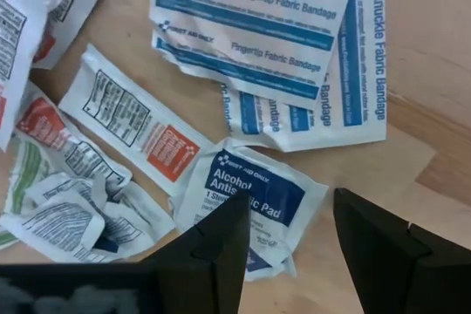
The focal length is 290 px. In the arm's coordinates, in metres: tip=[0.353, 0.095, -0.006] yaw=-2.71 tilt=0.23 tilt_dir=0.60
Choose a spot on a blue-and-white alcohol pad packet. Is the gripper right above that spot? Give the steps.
Blue-and-white alcohol pad packet: at (265, 188)
Where the gripper would land: (302, 200)
Gap right in the image ≈ -0.014 m
Gap up in the image ≈ 0.004 m
Image right, in the arm's axes = (cos(yaw), sin(yaw)) = (cos(-2.71), sin(-2.71)) = (-0.908, -0.418)
Image up, in the arm's axes = (-sin(yaw), cos(yaw)) = (0.418, -0.908)
Move = gap right × image right + gap up × image up = -0.014 × (-0.908, -0.418) + 0.004 × (0.418, -0.908) = (0.014, 0.002) m
Goal = tip + move = (0.353, 0.095) + (0.014, 0.002) = (0.367, 0.097) m
Length of the move = √(0.014² + 0.002²) = 0.014 m
Lined up (within 0.02 m)? 0.014 < 0.02, so yes
